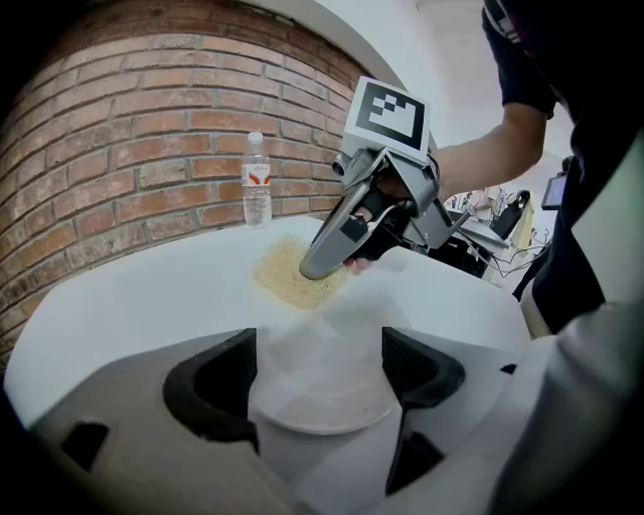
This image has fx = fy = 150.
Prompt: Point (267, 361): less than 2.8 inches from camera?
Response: no

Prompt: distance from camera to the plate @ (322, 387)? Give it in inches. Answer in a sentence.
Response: From the viewpoint of this photo, the plate @ (322, 387) is 3 inches away.

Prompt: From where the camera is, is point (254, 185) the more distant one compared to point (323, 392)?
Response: yes

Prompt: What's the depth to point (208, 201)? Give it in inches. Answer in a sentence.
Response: Seen from the camera, point (208, 201) lies at a depth of 12 inches.

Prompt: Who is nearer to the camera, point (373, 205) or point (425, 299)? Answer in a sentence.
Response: Weighing point (373, 205) against point (425, 299) for camera distance, the nearer is point (373, 205).

